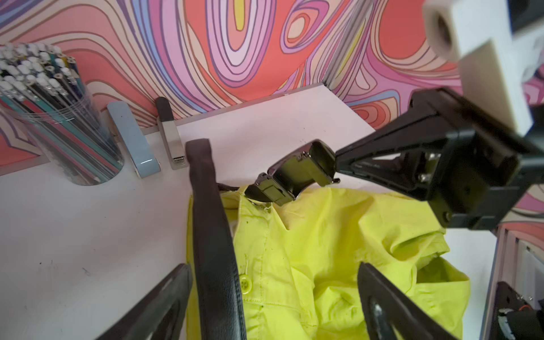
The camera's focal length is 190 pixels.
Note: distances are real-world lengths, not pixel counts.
**Based on this photo, what's the distance between pixel 450,254 and pixel 471,269?**
They're about 0.053 m apart.

**depth of pixel 450,254**
It's roughly 0.457 m from the lens.

**depth from camera for pixel 497,198**
Estimated at 0.117 m.

